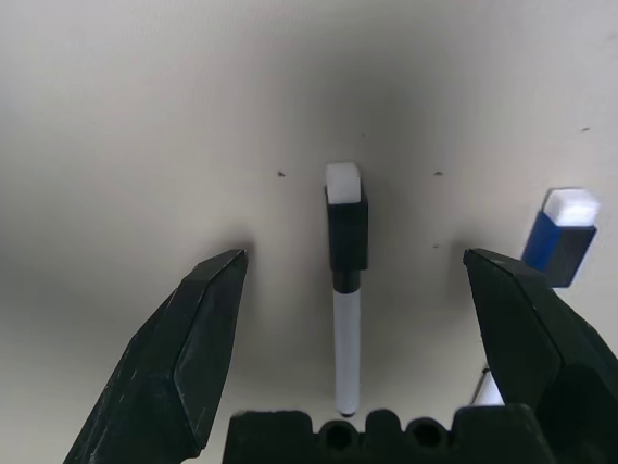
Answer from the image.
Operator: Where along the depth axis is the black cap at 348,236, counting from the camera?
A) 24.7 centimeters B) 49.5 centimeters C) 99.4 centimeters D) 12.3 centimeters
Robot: D
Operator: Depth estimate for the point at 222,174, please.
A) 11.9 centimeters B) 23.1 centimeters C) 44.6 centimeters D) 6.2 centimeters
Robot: A
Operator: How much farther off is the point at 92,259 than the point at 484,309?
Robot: 2.2 centimeters
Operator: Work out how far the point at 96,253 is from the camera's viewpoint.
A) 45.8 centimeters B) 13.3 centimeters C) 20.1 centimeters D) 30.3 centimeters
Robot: B
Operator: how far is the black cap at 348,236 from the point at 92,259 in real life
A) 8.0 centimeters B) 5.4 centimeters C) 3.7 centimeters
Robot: A
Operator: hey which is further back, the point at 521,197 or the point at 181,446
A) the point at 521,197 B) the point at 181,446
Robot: A
